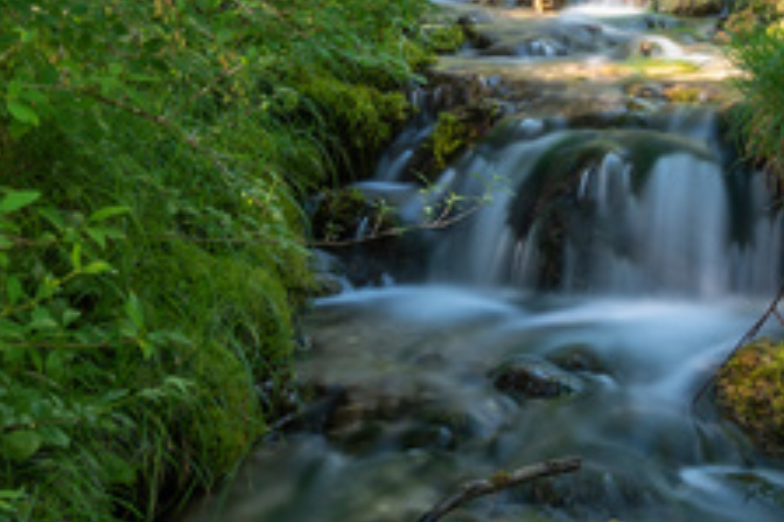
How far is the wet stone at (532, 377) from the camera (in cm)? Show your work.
Endpoints: (493, 387), (575, 387)
True size ~ 30.8 cm
Apparent size = 575 - 493 = 82 px
Focal length ~ 1210 px
Distance from the camera = focal length * true size / apparent size = 1210 * 30.8 / 82 = 454.5 cm
